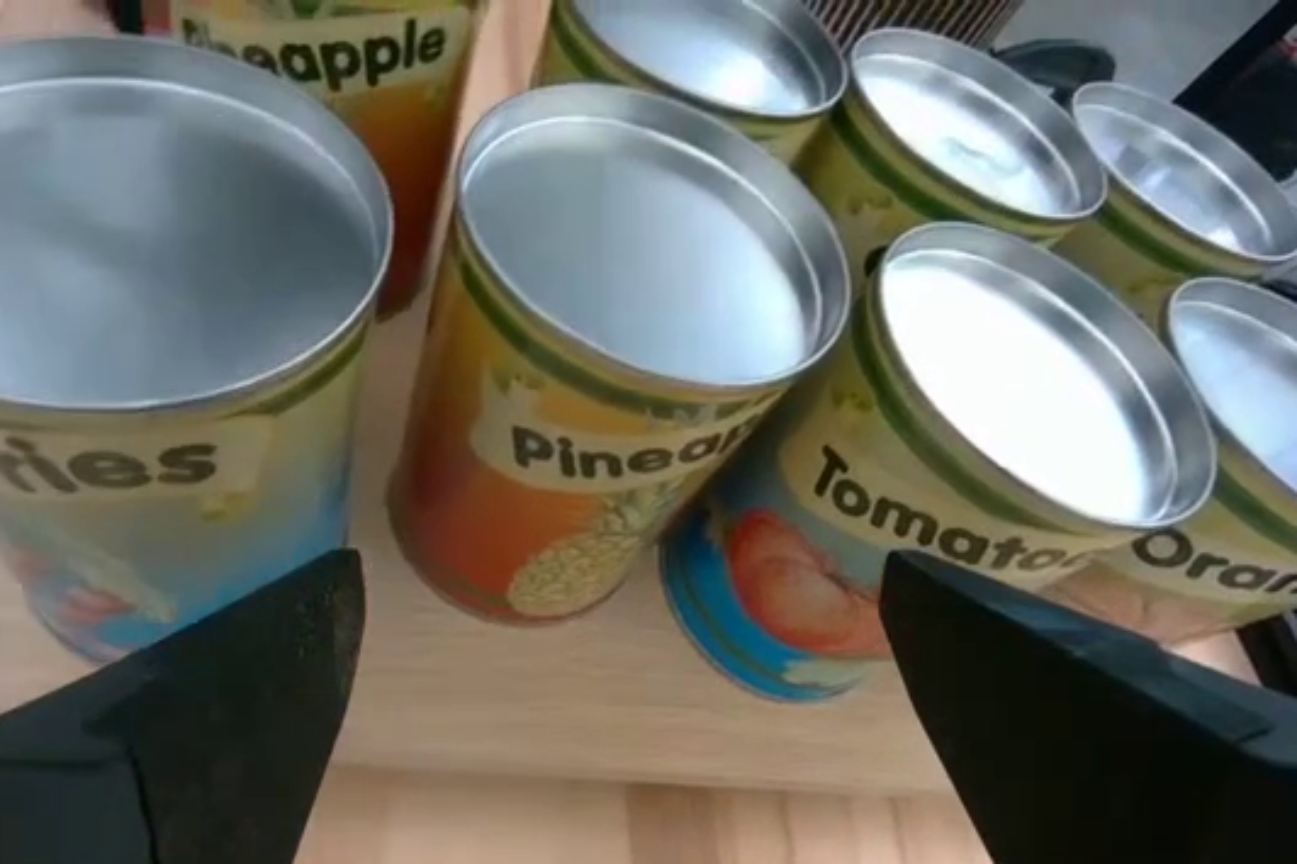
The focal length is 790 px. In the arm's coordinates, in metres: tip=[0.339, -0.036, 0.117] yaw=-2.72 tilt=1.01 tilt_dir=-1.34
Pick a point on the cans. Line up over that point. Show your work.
Cans: pixel (616, 341)
Going straight down, the gripper lands at: (502, 733)
Error right in the image ≈ -0.007 m, after correcting for the viewing angle (in raw pixels, the point is right of the landing spot)
Error up in the image ≈ 0.027 m
Image right, in the arm's axes = (cos(yaw), sin(yaw)) = (cos(-2.72), sin(-2.72)) = (-0.912, -0.409)
Image up, in the arm's axes = (-sin(yaw), cos(yaw)) = (0.409, -0.912)
Move = error right * image right + error up * image up = -0.007 * (-0.912, -0.409) + 0.027 * (0.409, -0.912) = (0.017, -0.022) m
Goal = tip + move = (0.339, -0.036) + (0.017, -0.022) = (0.356, -0.058) m
Distance to move = sqrt(0.017^2 + (-0.022)^2) = 0.028 m
Already lined up (within 0.02 m)? 0.028 >= 0.02, so no
